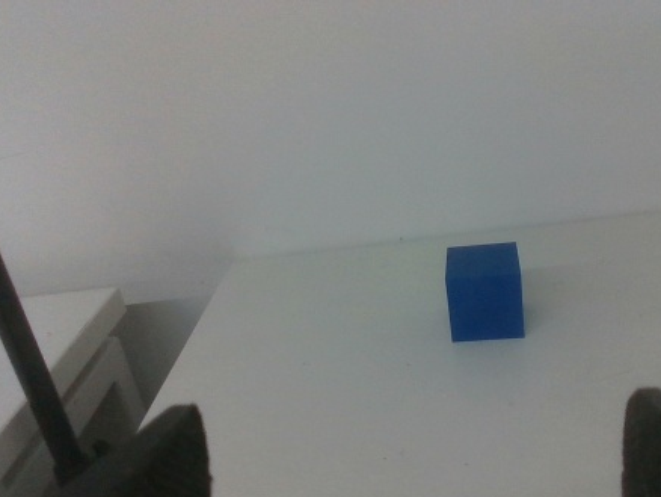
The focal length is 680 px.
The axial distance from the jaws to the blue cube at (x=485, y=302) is 32 cm.
